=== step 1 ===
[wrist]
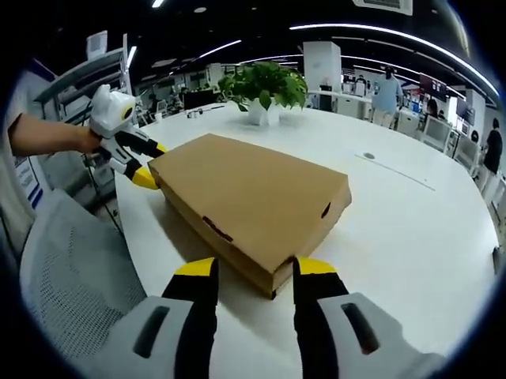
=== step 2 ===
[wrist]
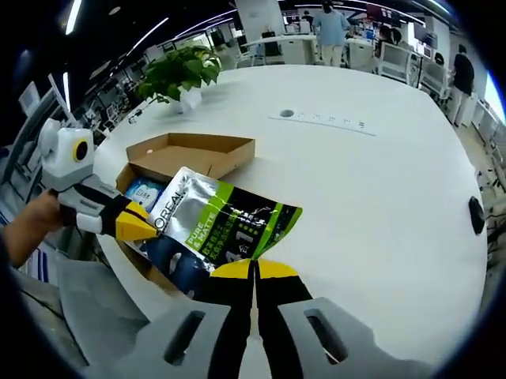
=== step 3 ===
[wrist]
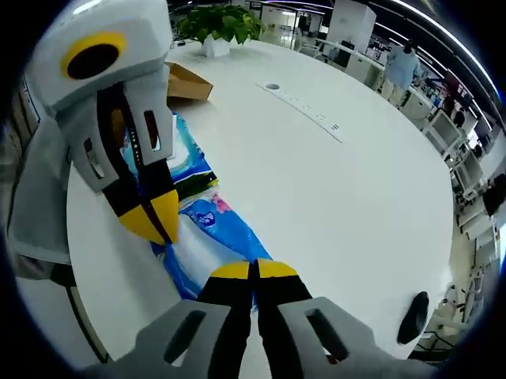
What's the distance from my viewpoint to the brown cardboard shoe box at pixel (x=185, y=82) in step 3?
25.9 cm
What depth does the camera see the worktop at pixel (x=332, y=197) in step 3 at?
23.0 cm
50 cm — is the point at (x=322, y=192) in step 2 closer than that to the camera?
yes
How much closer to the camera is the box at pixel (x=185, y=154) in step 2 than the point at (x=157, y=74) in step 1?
428.4 cm
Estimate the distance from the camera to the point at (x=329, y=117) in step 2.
38.9 cm
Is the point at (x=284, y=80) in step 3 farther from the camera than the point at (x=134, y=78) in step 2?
no
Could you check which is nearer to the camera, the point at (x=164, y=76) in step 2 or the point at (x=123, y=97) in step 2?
the point at (x=164, y=76) in step 2
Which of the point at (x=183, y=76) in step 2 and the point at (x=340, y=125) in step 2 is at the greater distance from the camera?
the point at (x=183, y=76) in step 2
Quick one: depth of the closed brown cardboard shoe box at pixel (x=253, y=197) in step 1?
15.8 cm
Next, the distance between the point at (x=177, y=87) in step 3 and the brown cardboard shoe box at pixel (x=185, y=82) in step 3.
1.9 cm
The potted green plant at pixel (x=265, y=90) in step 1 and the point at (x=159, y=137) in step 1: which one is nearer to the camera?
the potted green plant at pixel (x=265, y=90) in step 1
